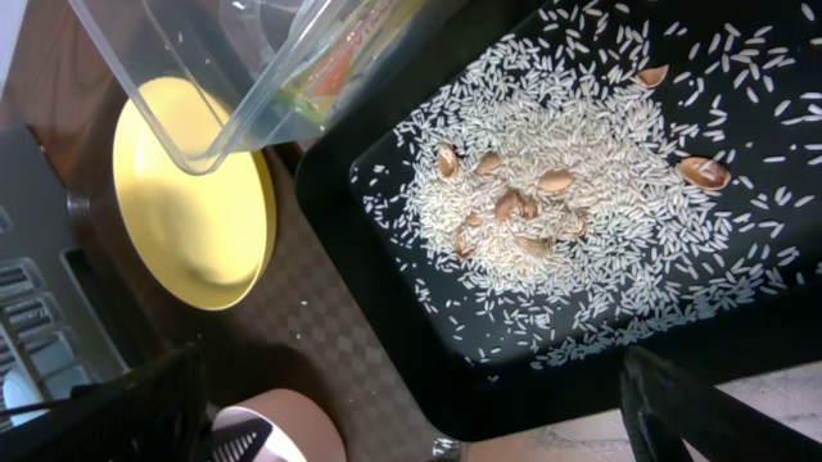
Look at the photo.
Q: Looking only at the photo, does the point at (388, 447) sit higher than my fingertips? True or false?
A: False.
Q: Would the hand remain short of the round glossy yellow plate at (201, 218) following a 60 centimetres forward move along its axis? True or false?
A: False.
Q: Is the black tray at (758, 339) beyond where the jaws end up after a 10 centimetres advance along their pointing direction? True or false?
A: False.
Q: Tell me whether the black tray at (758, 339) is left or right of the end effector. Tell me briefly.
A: From what I can see, right.
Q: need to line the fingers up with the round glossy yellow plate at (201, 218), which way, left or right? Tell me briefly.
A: left
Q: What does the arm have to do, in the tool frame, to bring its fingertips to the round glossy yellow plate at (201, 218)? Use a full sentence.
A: It's 17.6 centimetres to the left, 6.7 centimetres down and 25.0 centimetres forward in the gripper's frame.
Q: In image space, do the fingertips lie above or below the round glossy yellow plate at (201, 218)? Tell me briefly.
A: The fingertips appear below the round glossy yellow plate at (201, 218) in the camera image.
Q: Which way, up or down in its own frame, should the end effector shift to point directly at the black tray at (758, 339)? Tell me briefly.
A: The gripper should go down.
